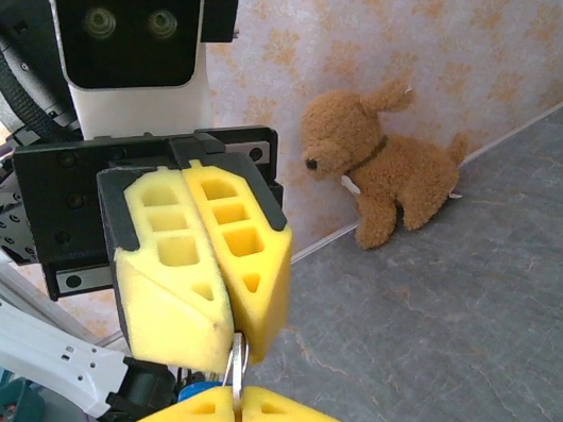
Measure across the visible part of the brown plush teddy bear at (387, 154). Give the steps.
Physical size ≈ 20.9 cm
Edges: (343, 90), (430, 217)
Apparent size = √((430 − 343)² + (217 − 90)²) = 154 px
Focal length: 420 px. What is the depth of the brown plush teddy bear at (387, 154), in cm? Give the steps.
Depth = focal length × physical size ÷ apparent size = 420 × 20.9 ÷ 154 = 57.0 cm
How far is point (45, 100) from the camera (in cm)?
19.5
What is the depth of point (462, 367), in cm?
42.1
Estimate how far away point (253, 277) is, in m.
0.108
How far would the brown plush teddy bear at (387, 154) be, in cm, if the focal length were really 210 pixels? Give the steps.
Depth = focal length × physical size ÷ apparent size = 210 × 20.9 ÷ 154 = 28.5 cm
